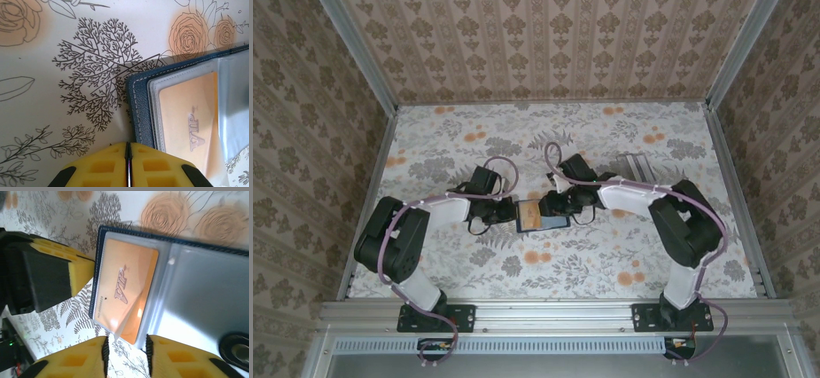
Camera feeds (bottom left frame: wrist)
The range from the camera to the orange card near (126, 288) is 13.4 centimeters.
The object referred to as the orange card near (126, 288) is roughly 8.7 centimeters long.
